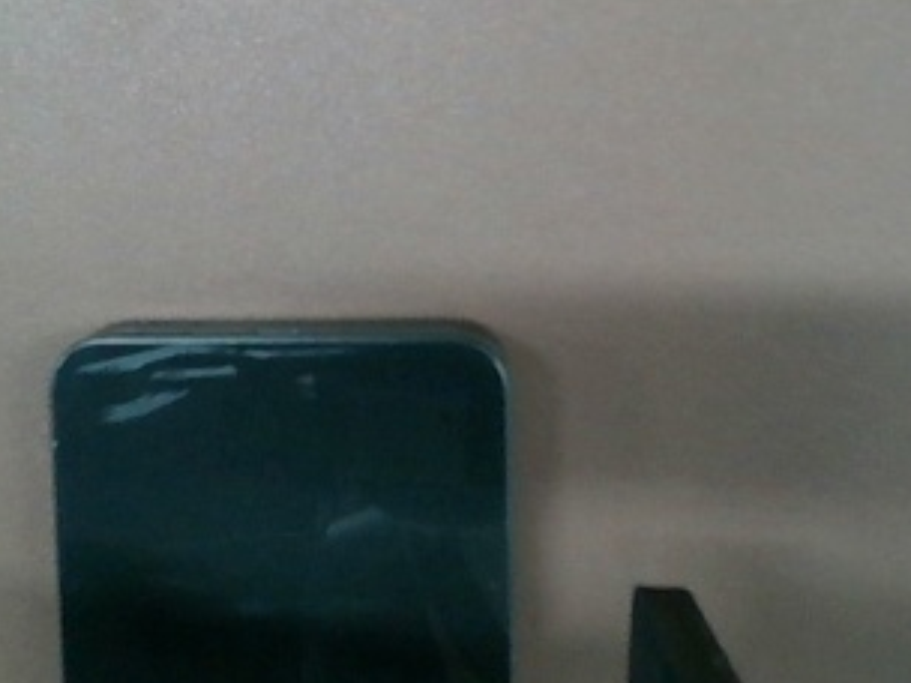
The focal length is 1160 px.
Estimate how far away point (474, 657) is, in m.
0.177
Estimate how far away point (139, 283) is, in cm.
19.3
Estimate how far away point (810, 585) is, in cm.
18.7
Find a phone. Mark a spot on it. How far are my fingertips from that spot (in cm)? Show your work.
Where the fingertips would meet: at (299, 615), depth ≈ 16.4 cm
Phone: at (280, 489), depth ≈ 17.8 cm
Ahead = object depth − fingertip depth = 17.8 − 16.4 = 1.4 cm
Right of the fingertips ≈ -0.4 cm
Down from the fingertips ≈ -1.4 cm
Distance = √(ahead² + right² + down²) = √(1.4² + (-0.4)² + (-1.4)²) = 2.0 cm
